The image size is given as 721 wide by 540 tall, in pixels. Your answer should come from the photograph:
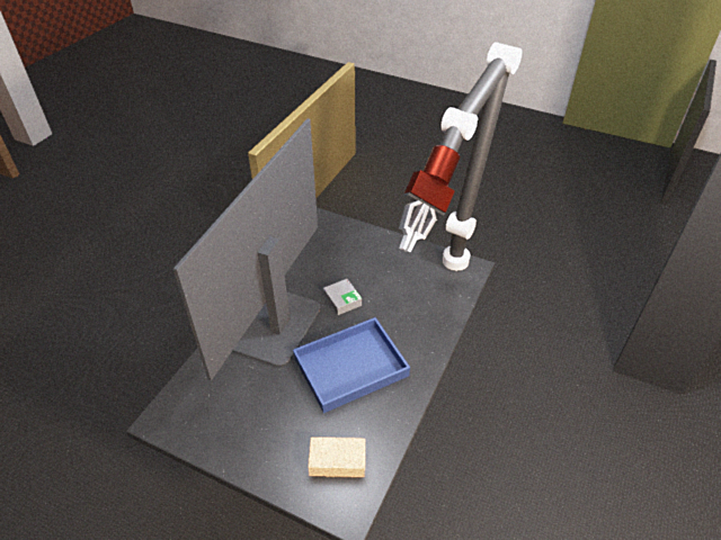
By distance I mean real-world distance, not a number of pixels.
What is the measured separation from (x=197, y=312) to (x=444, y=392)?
1284 millimetres

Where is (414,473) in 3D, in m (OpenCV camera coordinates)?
(0.176, 0.669, 1.952)

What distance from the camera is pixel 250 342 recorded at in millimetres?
1442

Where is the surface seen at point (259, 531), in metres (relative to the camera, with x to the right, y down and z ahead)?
(-0.309, 0.803, 1.819)

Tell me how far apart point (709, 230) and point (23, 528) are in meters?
2.241

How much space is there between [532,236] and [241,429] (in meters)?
1.903

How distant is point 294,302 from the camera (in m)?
1.536

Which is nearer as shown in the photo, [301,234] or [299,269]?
[301,234]

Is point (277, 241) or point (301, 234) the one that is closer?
point (277, 241)

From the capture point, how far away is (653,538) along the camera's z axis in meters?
1.801

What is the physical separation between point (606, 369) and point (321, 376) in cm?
134.4

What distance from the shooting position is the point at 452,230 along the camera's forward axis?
1549 millimetres

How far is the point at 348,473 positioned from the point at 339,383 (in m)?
0.227

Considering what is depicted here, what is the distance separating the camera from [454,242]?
1.581 meters

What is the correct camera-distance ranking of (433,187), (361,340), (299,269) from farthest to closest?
1. (299,269)
2. (361,340)
3. (433,187)

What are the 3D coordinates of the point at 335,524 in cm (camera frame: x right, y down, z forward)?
(-4.9, 49.0, 113.9)

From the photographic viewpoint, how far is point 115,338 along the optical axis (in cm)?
235.8

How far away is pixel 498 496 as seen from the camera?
1895 mm

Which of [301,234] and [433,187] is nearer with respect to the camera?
[433,187]

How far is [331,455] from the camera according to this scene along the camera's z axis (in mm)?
1202

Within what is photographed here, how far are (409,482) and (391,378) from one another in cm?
73.3

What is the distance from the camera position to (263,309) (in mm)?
1517

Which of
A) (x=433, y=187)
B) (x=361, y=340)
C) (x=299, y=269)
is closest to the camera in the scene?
(x=433, y=187)
